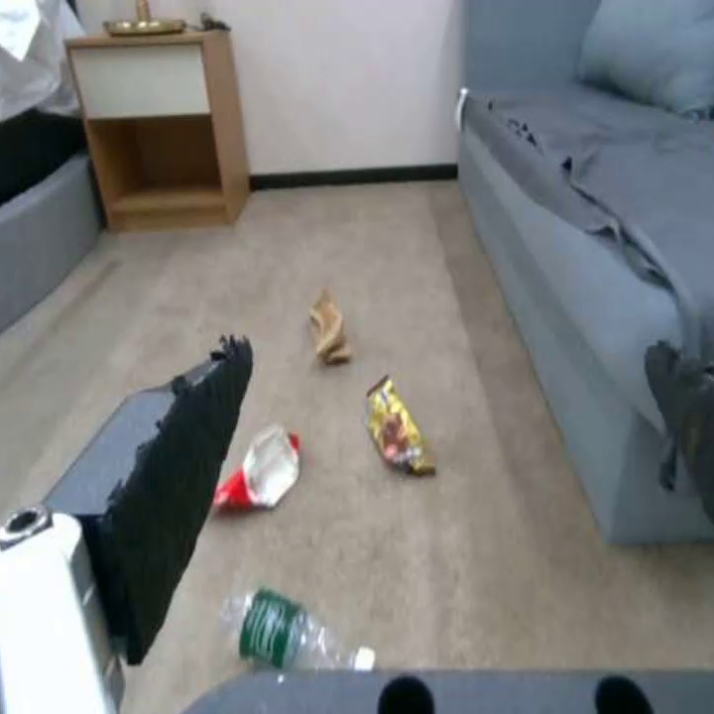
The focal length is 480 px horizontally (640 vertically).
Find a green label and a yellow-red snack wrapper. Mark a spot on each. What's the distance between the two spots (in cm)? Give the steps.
Green label: at (271, 616), depth ≈ 53.2 cm
Yellow-red snack wrapper: at (393, 429), depth ≈ 82.9 cm
Gap across the image ≈ 17.3 cm
Depth gap = 82.9 - 53.2 = 29.7 cm
Straight-line distance = √(gap across the image² + depth gap²) = √(17.3² + 29.7²) = 34.4 cm
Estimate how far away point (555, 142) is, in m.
0.907
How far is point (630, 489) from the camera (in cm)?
61.9
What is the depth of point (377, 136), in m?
1.858
